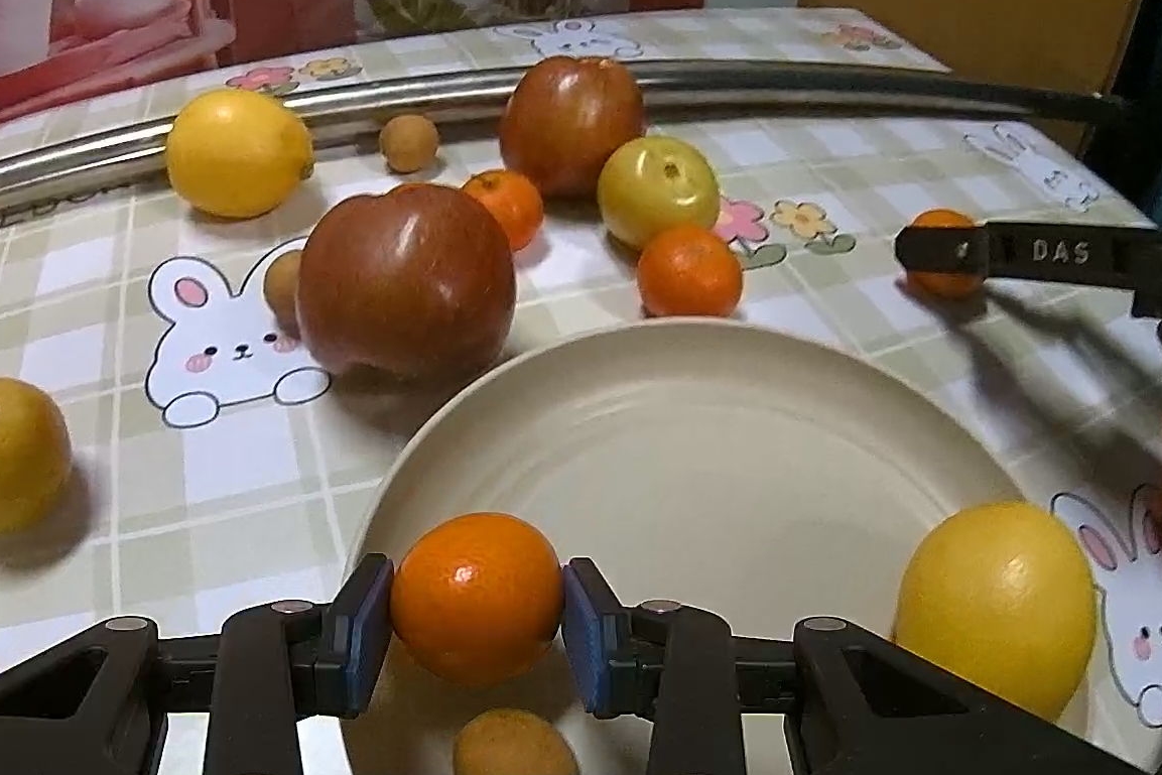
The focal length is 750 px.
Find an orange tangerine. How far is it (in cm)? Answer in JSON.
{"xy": [476, 596], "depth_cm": 13.1}
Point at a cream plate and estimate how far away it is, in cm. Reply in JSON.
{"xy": [690, 419], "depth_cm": 21.8}
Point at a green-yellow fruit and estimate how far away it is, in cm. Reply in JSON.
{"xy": [657, 192], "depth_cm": 25.7}
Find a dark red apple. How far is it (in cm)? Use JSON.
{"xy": [405, 283], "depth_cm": 19.5}
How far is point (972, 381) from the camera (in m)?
0.24
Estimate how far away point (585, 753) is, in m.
0.16
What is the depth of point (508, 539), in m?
0.14
